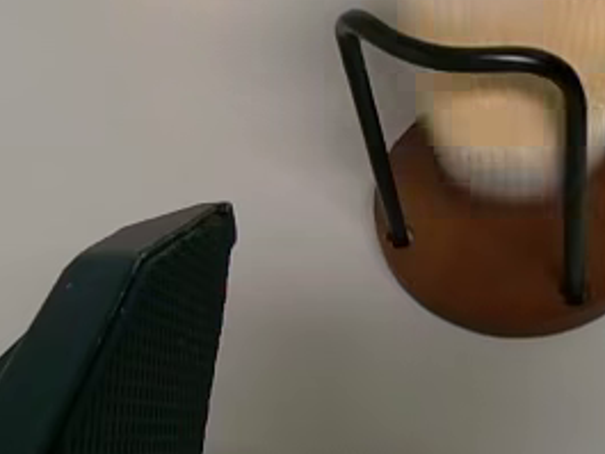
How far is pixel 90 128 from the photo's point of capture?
0.378 m

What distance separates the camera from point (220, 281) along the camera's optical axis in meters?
0.104

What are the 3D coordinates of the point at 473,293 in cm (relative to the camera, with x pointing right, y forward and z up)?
(5.5, 29.0, -2.1)

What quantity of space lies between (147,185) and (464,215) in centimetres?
12.5

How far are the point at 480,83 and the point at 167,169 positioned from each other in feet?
0.518

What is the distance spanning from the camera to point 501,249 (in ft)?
0.972

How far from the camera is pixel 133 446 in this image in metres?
0.077

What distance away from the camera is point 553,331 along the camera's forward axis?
0.938ft

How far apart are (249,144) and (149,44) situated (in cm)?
7.9

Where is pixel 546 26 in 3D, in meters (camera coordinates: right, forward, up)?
(0.063, 0.224, 0.052)

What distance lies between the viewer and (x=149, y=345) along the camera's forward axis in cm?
8.1

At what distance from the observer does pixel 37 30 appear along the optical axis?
1.367ft

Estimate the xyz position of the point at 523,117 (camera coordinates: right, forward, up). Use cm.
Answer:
(6.2, 24.8, 3.1)

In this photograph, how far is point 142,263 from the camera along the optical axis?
8.2cm

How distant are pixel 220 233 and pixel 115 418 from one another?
33 mm

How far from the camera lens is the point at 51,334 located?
0.245 feet

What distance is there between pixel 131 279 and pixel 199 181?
27.3cm
